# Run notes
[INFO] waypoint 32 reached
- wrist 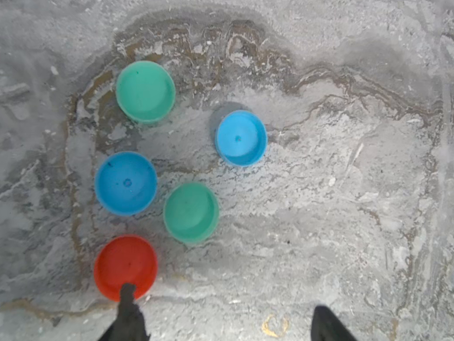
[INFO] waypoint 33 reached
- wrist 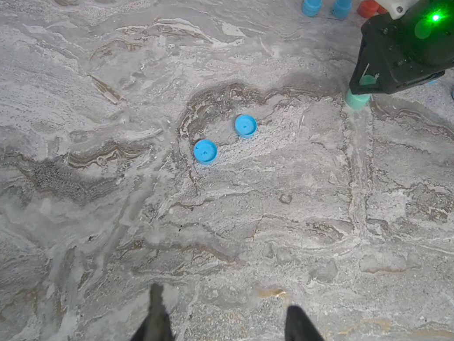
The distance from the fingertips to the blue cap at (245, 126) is 27.0 cm.
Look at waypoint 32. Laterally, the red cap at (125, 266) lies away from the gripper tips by 4.6 cm to the left.
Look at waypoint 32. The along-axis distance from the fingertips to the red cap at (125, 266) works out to 3.5 cm.
